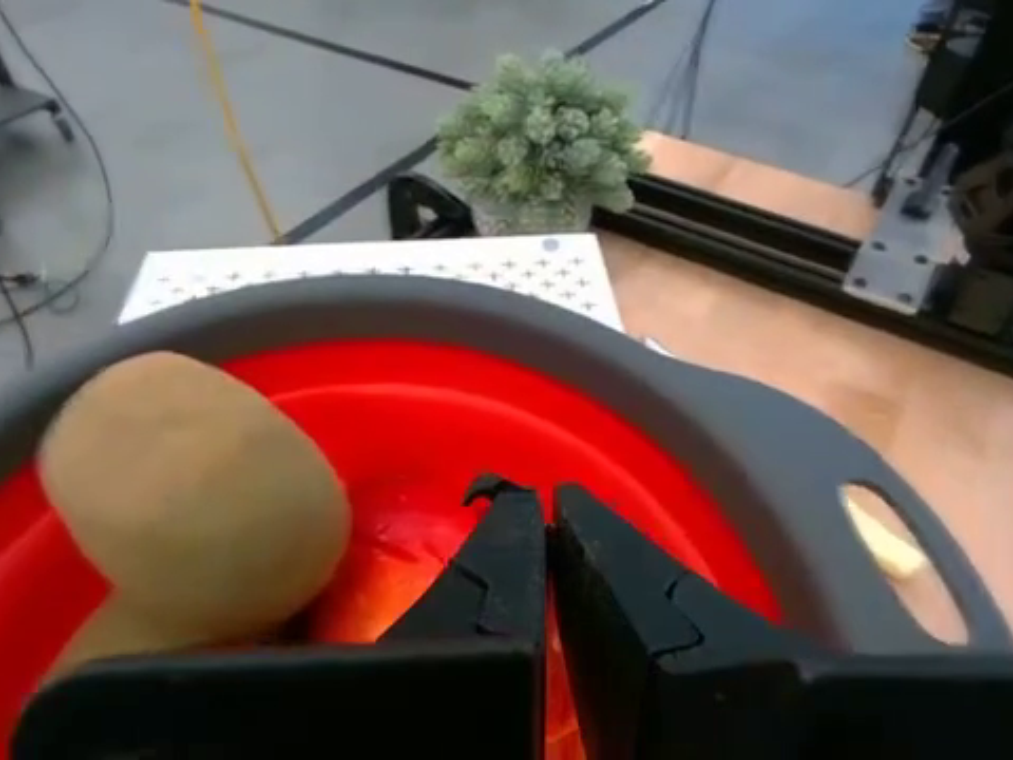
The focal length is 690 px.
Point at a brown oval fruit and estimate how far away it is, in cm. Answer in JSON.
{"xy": [197, 497], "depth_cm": 12.1}
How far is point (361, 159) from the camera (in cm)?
233.9
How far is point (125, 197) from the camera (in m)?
2.165
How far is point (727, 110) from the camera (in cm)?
255.8
